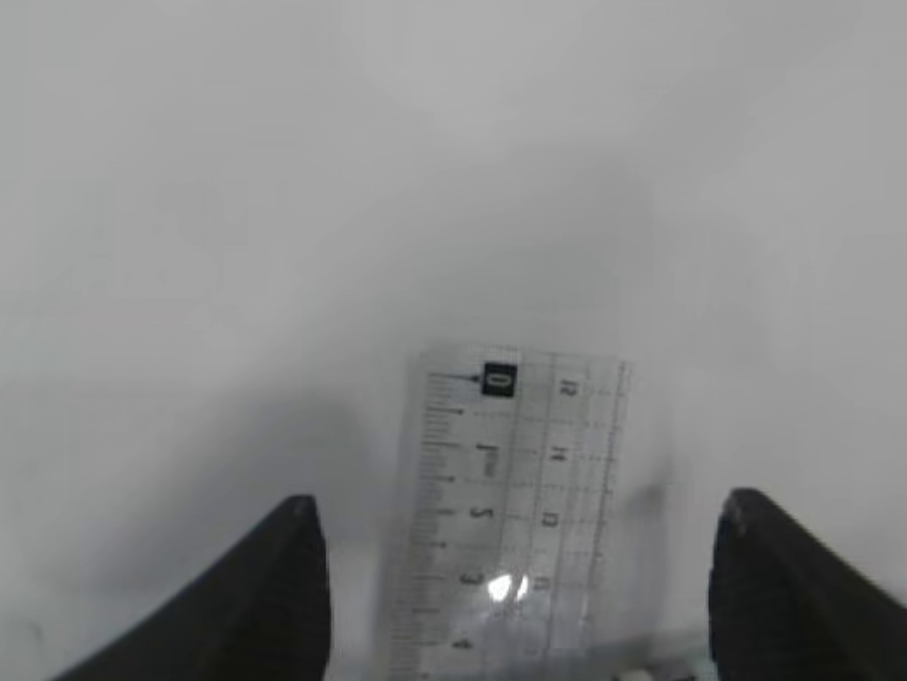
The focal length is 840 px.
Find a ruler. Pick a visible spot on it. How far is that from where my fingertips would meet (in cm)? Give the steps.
Where the fingertips would meet: pixel (517, 516), depth ≈ 12.1 cm
Ruler: pixel (516, 428), depth ≈ 13.6 cm
Forward = object depth - fingertip depth = 13.6 - 12.1 = 1.5 cm
Right of the fingertips ≈ 0.0 cm
Down from the fingertips ≈ -1.1 cm
Distance = √(forward² + right² + down²) = √(1.5² + 0.0² + (-1.1)²) = 1.9 cm
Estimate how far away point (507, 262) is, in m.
0.13
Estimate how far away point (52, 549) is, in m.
0.13
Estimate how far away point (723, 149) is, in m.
0.14
